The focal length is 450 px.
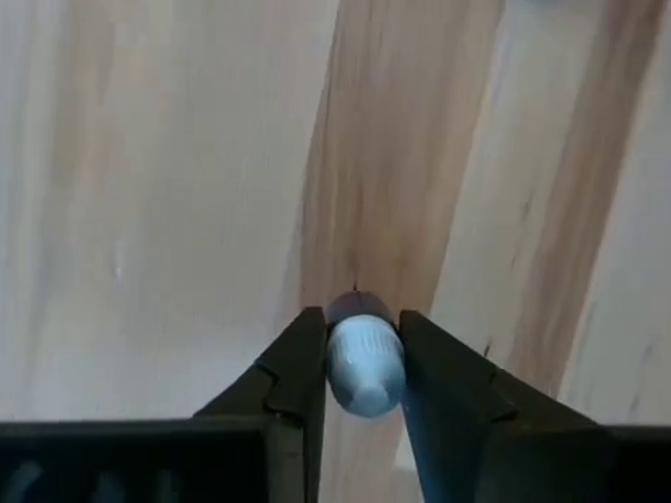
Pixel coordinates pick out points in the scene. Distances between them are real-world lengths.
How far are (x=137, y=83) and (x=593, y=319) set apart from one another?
0.148m

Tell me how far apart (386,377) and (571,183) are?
3.37 inches

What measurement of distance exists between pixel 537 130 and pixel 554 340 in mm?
62

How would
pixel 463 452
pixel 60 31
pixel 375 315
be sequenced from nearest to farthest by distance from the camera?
pixel 463 452, pixel 375 315, pixel 60 31

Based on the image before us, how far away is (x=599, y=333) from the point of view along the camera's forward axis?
13.6cm

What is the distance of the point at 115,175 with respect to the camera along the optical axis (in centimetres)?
12.6

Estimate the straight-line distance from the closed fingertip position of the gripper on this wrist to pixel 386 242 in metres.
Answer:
0.032

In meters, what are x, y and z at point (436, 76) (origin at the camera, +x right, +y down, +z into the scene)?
(0.028, -0.049, 0.127)

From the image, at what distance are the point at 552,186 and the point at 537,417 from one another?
9.0 cm

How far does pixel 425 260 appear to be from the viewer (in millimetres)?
132

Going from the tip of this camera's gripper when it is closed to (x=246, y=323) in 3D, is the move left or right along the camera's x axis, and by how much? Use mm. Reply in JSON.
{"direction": "left", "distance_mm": 35}

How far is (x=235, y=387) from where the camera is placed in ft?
0.218

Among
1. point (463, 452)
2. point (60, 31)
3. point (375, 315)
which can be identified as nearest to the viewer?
point (463, 452)

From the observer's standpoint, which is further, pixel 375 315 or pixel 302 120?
pixel 302 120

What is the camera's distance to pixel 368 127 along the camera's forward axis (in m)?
0.128

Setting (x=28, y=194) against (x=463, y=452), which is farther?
(x=28, y=194)

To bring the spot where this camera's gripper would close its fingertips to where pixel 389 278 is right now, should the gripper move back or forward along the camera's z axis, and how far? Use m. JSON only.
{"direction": "forward", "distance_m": 0.023}

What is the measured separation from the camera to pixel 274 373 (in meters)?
0.071

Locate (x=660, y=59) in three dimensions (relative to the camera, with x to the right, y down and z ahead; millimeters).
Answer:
(92, -54, 129)

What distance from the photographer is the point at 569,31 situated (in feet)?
0.416

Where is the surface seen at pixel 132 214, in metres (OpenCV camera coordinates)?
(-0.058, -0.010, 0.127)

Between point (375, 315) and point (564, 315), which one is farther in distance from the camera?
point (564, 315)

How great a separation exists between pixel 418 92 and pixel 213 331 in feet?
0.296

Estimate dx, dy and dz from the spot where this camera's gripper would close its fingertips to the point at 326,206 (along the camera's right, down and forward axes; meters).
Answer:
(-0.011, -0.033, 0.020)

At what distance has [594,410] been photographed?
13.9 centimetres

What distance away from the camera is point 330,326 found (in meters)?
0.100
